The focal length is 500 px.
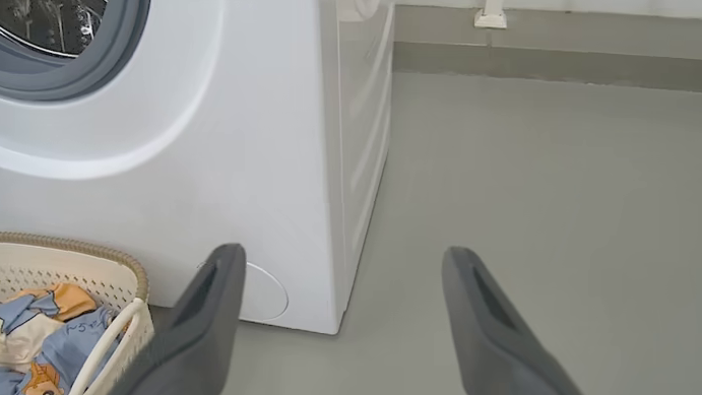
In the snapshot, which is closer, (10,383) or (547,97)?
(10,383)

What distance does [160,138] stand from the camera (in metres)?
0.449

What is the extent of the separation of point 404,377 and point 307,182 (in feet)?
0.879

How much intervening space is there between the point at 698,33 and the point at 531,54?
378 mm

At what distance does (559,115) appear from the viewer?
0.959 meters

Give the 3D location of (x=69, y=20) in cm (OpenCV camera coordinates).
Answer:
(-37.4, -23.6, 63.7)

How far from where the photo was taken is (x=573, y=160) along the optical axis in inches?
33.68

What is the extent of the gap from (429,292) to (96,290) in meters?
0.404

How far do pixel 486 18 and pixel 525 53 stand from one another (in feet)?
0.441

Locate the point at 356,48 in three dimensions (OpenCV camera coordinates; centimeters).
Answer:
(0.5, -14.6, 48.5)

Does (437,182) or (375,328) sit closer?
(375,328)

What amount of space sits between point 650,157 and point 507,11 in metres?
0.525

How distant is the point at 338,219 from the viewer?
20.02 inches

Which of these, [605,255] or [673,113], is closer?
[605,255]

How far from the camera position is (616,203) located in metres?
0.775

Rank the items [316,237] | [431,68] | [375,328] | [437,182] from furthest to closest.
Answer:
[431,68]
[437,182]
[375,328]
[316,237]

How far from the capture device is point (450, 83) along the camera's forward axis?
106.4cm

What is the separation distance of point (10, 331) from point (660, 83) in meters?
1.163

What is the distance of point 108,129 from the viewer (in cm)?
46.0

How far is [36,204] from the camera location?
20.85 inches

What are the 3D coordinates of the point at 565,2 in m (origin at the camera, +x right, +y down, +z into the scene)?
(0.505, -0.460, 1.180)

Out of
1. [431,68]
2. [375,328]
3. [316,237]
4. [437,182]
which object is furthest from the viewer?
[431,68]

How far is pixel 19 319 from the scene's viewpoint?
514mm
